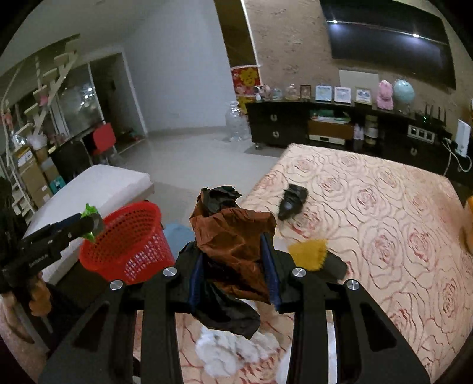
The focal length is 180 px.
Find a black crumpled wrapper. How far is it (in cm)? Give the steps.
Pixel: (291, 201)
Opposite edges: (286, 219), (299, 185)
Apparent size = sqrt((299 - 286)**2 + (219 - 185)**2) = 36 px
Physical size ~ 7.0 cm
Depth = focal length * physical size / apparent size = 180 * 7.0 / 36 = 35.0 cm
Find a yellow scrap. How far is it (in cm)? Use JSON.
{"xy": [309, 252], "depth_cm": 20.9}
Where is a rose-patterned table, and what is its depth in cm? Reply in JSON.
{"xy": [369, 212], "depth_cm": 30.4}
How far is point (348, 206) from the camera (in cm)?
33.3
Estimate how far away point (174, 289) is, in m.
0.07
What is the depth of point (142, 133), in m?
3.44
